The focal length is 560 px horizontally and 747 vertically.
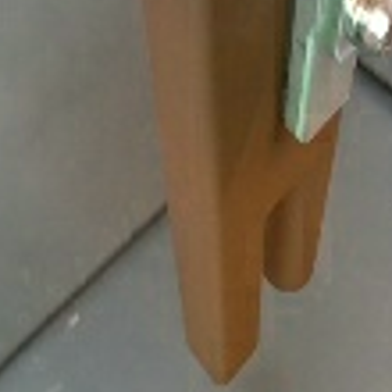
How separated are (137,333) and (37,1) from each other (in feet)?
0.51

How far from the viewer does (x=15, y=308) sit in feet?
1.07

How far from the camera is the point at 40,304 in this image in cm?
33.4

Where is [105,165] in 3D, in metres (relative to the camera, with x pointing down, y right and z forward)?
(-0.014, -0.055, 0.348)

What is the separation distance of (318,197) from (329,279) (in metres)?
0.14

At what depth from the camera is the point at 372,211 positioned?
0.36m

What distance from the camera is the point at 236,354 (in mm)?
222

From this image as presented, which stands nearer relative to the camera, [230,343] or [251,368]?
[230,343]

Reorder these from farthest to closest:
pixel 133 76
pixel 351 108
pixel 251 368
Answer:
pixel 351 108
pixel 133 76
pixel 251 368

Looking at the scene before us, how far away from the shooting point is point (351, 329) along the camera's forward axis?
0.32 meters

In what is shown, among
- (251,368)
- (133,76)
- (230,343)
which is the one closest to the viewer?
(230,343)

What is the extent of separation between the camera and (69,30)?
33.6 cm

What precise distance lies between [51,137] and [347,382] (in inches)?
7.87

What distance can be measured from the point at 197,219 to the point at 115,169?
0.613 ft

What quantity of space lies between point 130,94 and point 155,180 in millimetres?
44

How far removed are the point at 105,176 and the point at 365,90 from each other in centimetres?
19.6

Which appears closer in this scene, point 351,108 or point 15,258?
point 15,258

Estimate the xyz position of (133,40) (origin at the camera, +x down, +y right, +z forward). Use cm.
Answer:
(-7.3, -3.9, 35.3)

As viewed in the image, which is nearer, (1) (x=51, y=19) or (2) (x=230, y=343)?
(2) (x=230, y=343)

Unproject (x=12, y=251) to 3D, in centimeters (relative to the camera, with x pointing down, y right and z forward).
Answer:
(2.3, -10.4, 32.6)

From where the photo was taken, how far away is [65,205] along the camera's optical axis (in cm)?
33.8

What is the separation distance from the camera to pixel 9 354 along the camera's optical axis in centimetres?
32.8

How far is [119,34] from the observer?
1.144 ft
